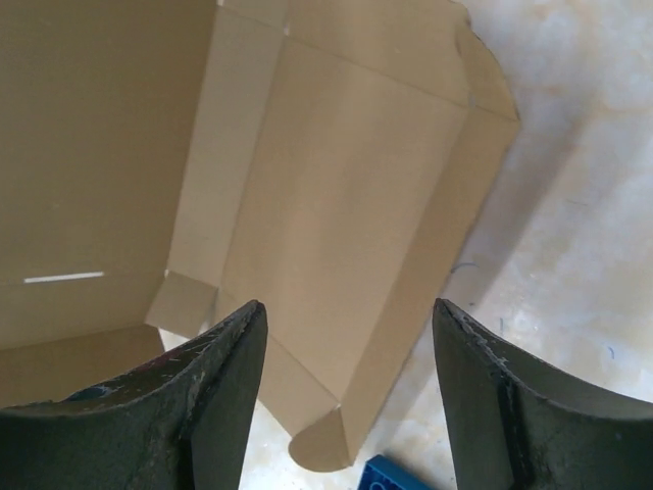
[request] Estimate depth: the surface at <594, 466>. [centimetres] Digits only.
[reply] 4.9
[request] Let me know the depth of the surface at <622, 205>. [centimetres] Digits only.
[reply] 25.4
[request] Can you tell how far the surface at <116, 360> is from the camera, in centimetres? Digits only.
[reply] 40.9
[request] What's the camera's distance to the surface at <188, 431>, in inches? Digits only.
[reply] 3.2
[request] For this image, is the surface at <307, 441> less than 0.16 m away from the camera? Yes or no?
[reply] no
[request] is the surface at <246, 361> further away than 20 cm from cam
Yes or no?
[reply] no
